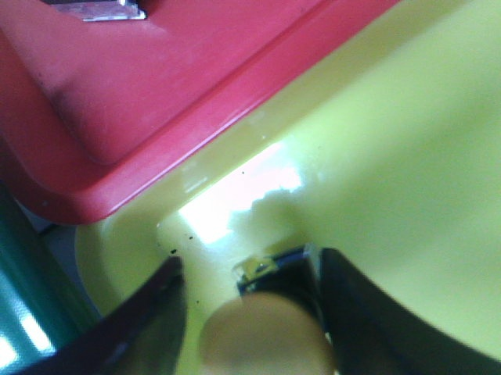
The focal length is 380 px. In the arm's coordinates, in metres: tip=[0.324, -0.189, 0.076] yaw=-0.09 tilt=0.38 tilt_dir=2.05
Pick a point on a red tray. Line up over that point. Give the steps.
Red tray: pixel (172, 78)
Going straight down, the gripper lands at: (257, 284)
Offset right in the image ≈ -0.051 m
Offset up in the image ≈ 0.077 m
Image right, in the arm's axes = (cos(yaw), sin(yaw)) = (cos(-0.09), sin(-0.09)) = (0.996, -0.090)
Image up, in the arm's axes = (-sin(yaw), cos(yaw)) = (0.090, 0.996)
Move = offset right × image right + offset up × image up = -0.051 × (0.996, -0.090) + 0.077 × (0.090, 0.996) = (-0.044, 0.081) m
Goal = tip + move = (0.324, -0.189) + (-0.044, 0.081) = (0.280, -0.108) m
Distance to move = √((-0.044)² + 0.081²) = 0.092 m
Lined up already (within 0.02 m)? 0.092 ≥ 0.02, so no
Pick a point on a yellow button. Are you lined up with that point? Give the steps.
Yellow button: pixel (267, 336)
Going straight down, the gripper lands at: (257, 284)
Offset right in the image ≈ 0.006 m
Offset up in the image ≈ -0.009 m
Image right, in the arm's axes = (cos(yaw), sin(yaw)) = (cos(-0.09), sin(-0.09)) = (0.996, -0.090)
Image up, in the arm's axes = (-sin(yaw), cos(yaw)) = (0.090, 0.996)
Move = offset right × image right + offset up × image up = 0.006 × (0.996, -0.090) + (-0.009) × (0.090, 0.996) = (0.005, -0.010) m
Goal = tip + move = (0.324, -0.189) + (0.005, -0.010) = (0.329, -0.199) m
Distance to move = √(0.005² + (-0.010)²) = 0.011 m
Lined up (within 0.02 m)? 0.011 < 0.02, so yes
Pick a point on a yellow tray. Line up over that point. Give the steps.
Yellow tray: pixel (391, 141)
Going straight down, the gripper lands at: (257, 284)
Offset right in the image ≈ 0.046 m
Offset up in the image ≈ 0.044 m
Image right, in the arm's axes = (cos(yaw), sin(yaw)) = (cos(-0.09), sin(-0.09)) = (0.996, -0.090)
Image up, in the arm's axes = (-sin(yaw), cos(yaw)) = (0.090, 0.996)
Move = offset right × image right + offset up × image up = 0.046 × (0.996, -0.090) + 0.044 × (0.090, 0.996) = (0.050, 0.040) m
Goal = tip + move = (0.324, -0.189) + (0.050, 0.040) = (0.374, -0.149) m
Distance to move = √(0.050² + 0.040²) = 0.064 m
Lined up already (within 0.02 m)? 0.064 ≥ 0.02, so no
